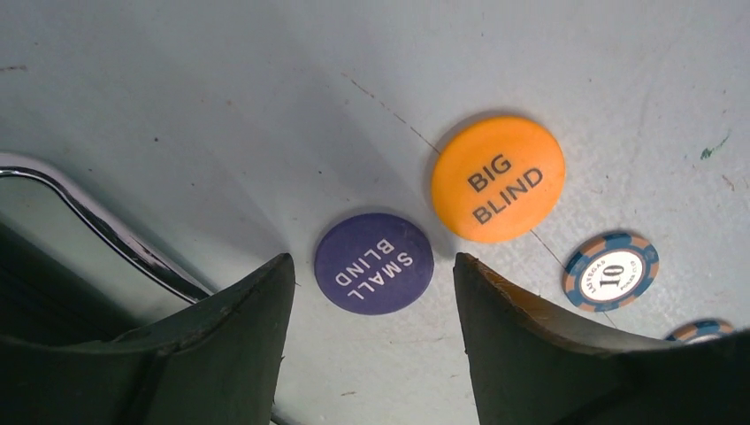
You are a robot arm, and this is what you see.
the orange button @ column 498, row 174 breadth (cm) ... 4.8
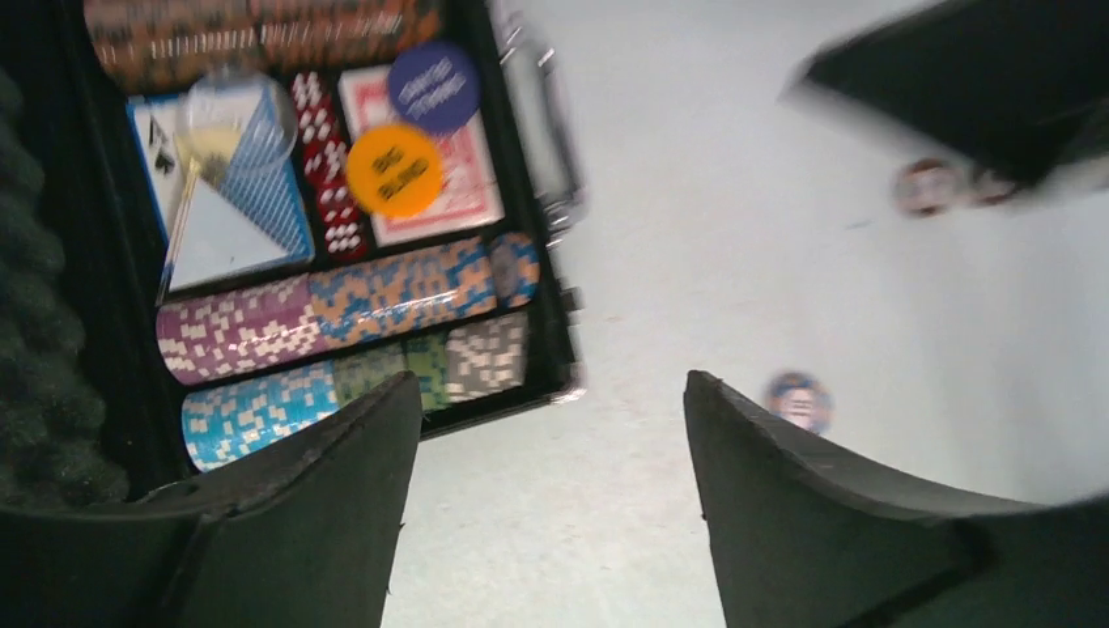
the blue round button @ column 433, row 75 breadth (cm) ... 4.8
